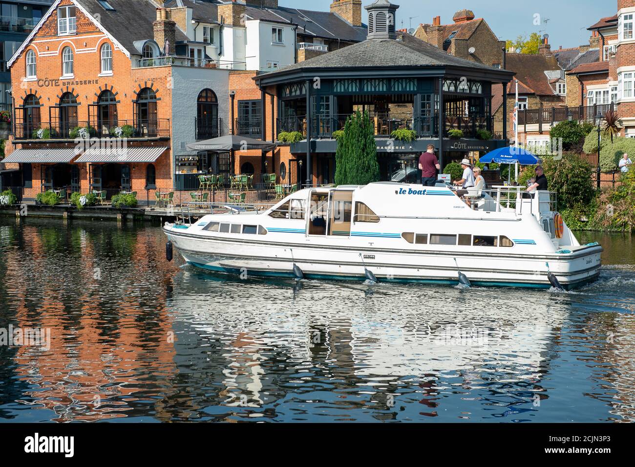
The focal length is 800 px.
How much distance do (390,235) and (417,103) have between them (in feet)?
73.6

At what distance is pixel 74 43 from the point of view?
55.0 meters

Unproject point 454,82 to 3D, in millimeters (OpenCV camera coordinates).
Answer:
(8097, -8891, 47000)

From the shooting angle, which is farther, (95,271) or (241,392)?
(95,271)

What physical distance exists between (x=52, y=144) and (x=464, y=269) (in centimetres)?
4039

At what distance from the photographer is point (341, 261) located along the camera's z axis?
25.3 m

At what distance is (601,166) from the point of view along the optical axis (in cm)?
4244

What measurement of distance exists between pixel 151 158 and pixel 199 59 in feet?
25.6

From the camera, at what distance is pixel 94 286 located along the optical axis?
25.1 meters

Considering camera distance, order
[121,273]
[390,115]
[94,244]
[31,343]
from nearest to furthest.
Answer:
[31,343] < [121,273] < [94,244] < [390,115]

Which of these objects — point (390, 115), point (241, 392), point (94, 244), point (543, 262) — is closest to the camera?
point (241, 392)

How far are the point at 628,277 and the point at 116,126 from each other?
125 feet

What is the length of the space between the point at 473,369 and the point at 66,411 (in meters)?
7.71

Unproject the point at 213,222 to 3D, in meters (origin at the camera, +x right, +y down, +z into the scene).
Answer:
(-3.56, -0.39, 27.30)

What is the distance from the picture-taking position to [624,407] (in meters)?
13.5

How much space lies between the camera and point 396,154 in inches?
1869

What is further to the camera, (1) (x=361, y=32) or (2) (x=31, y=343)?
(1) (x=361, y=32)

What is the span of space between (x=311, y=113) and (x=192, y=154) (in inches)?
361

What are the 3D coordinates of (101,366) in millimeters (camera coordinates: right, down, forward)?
(-4373, 2694, 16125)

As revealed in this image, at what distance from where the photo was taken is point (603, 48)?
59406 millimetres

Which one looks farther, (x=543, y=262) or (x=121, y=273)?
(x=121, y=273)

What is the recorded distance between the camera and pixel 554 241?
24.5m

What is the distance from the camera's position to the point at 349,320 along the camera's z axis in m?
20.3
